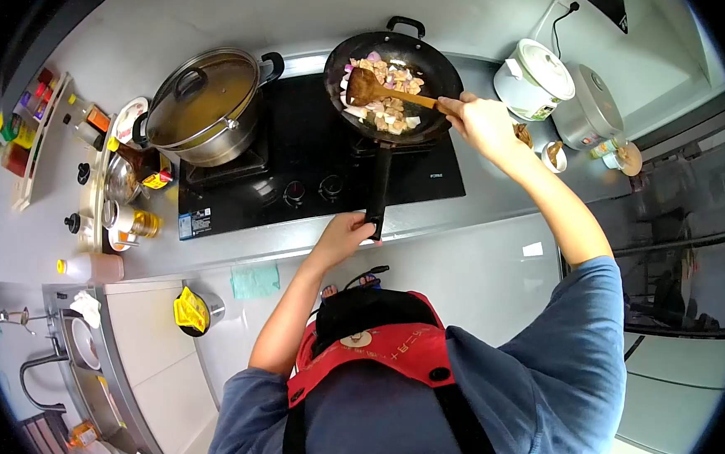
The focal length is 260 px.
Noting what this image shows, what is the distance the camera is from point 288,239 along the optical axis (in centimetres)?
61.2

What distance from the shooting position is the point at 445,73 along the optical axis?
0.545m

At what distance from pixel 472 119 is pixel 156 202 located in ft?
2.679

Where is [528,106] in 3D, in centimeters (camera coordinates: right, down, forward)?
(55.7, -40.6, 65.4)

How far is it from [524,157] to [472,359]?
27.8 cm

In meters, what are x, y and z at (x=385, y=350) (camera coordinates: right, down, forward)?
(0.032, 0.170, 0.323)

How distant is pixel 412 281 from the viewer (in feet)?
5.067

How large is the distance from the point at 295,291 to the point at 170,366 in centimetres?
153.1

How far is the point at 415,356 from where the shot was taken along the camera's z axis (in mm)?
294

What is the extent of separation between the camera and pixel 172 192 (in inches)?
22.96

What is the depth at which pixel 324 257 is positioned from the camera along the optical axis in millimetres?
365

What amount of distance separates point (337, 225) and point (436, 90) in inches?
18.21

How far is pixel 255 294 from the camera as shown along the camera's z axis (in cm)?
129.0

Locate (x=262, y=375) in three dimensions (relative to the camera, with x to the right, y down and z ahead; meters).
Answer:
(-0.152, 0.224, 0.317)

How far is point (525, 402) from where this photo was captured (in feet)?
0.516

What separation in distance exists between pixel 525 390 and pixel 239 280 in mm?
1447

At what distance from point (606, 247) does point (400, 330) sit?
342 mm

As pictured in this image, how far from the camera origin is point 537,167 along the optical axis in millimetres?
281
